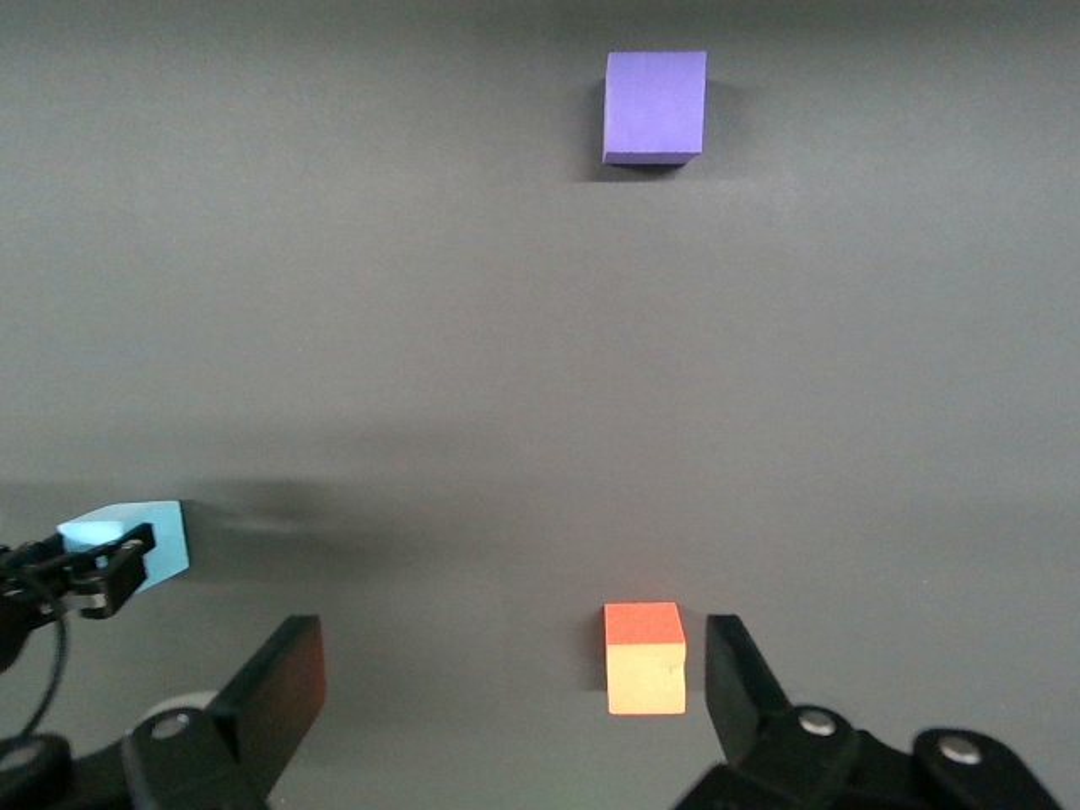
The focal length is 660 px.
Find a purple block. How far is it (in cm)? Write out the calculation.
Location: (653, 88)
Edges: (604, 107), (702, 109)
Size in pixels = sqrt((702 - 604)^2 + (109 - 107)^2) = 98 px
True size: about 6.2 cm
Distance from the camera = focal length * true size / size in pixels = 660 * 6.2 / 98 = 41.8 cm
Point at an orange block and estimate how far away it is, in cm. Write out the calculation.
Location: (643, 631)
Edges: (644, 603), (644, 714)
Size in pixels = 714 - 603 = 111 px
True size: about 8.5 cm
Distance from the camera = focal length * true size / size in pixels = 660 * 8.5 / 111 = 50.5 cm
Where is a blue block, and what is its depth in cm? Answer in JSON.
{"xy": [107, 523], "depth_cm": 49.3}
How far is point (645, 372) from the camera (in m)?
0.508
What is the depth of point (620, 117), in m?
0.419
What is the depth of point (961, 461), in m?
0.510
